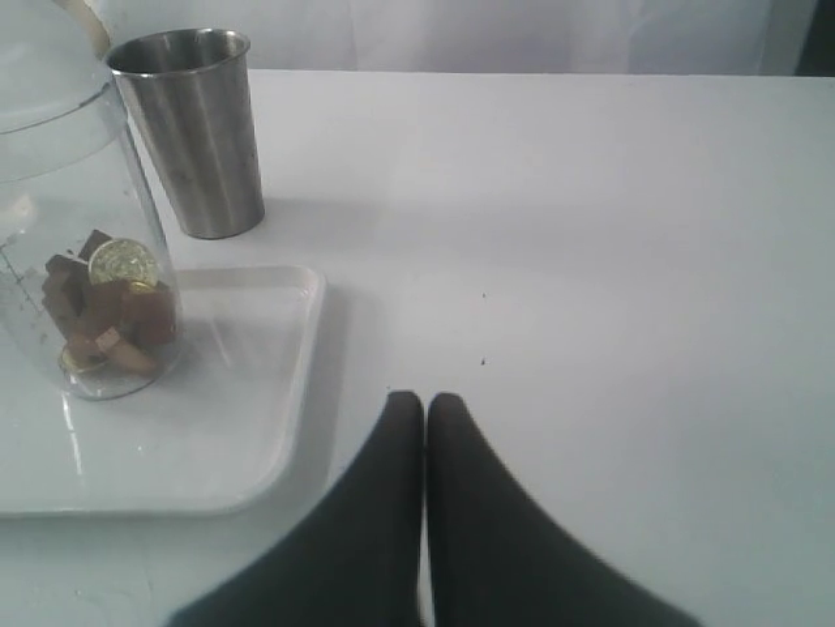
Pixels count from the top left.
jaw tips to the tray at pixel (198, 443) forward along the approach axis (cm): 17.2
side offset from the gripper to the tray at pixel (198, 443) (cm; use signs: + is right): -10.7
